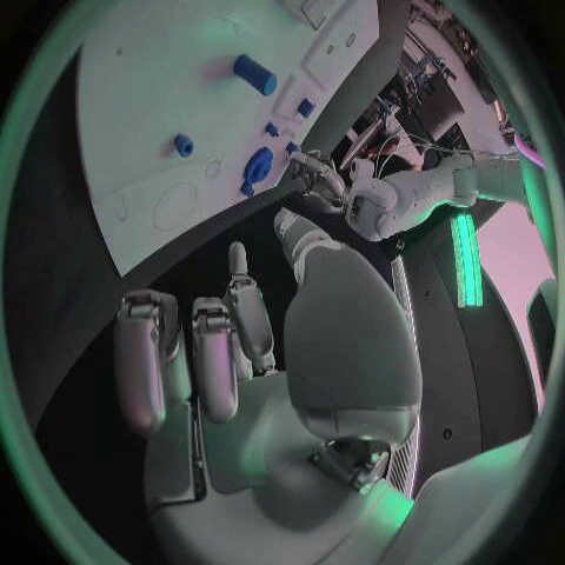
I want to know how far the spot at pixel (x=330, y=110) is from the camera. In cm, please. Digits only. 27.6
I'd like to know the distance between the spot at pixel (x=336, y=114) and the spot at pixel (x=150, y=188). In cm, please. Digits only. 44.9
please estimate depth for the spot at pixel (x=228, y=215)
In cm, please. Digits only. 33.3
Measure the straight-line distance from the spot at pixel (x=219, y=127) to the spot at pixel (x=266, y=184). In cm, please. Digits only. 22.9
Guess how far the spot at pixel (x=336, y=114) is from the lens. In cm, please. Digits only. 31.7
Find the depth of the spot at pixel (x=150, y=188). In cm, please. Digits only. 11.2
